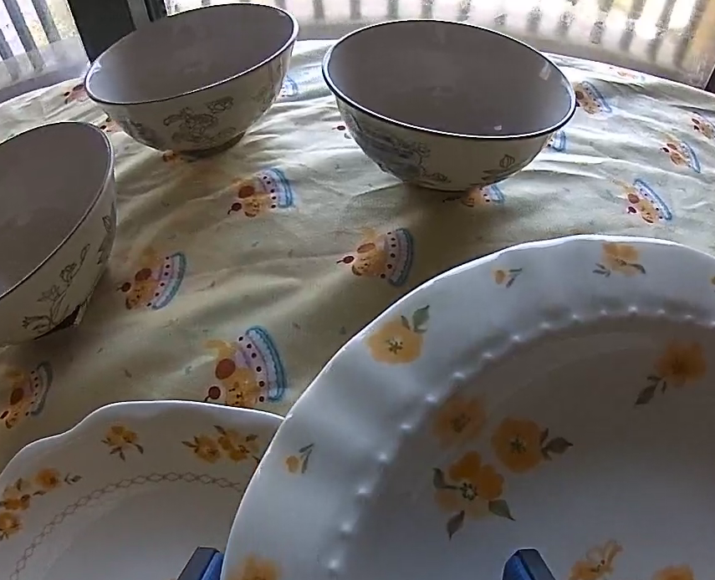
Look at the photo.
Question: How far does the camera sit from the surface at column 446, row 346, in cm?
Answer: From the viewpoint of this photo, the surface at column 446, row 346 is 11.4 cm away.

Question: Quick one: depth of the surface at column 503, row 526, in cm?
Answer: The camera is separated from the surface at column 503, row 526 by 11.5 cm.

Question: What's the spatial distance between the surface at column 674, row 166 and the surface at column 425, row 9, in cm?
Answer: The Euclidean distance from the surface at column 674, row 166 to the surface at column 425, row 9 measures 184.3 cm.

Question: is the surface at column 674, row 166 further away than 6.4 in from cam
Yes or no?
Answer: Yes.

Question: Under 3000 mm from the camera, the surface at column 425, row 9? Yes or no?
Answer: Yes.

